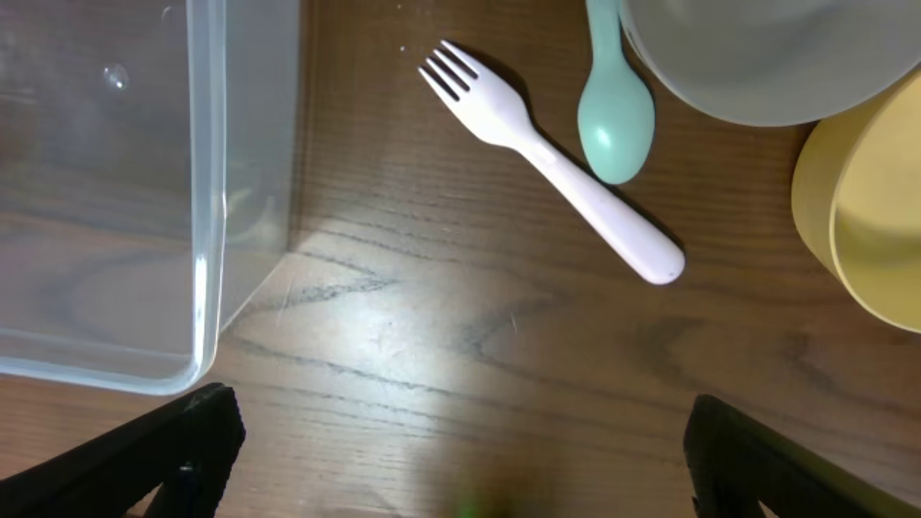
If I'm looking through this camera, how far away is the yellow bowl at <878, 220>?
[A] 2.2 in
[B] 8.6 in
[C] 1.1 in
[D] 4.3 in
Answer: B
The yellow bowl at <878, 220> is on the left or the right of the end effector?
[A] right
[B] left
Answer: A
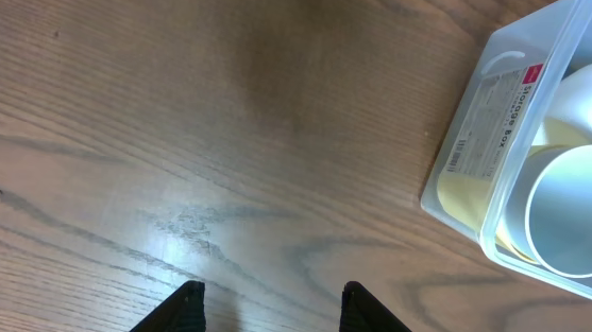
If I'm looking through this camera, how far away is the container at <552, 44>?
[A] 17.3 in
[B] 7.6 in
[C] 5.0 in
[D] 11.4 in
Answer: B
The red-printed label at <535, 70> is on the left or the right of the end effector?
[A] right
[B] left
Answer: A
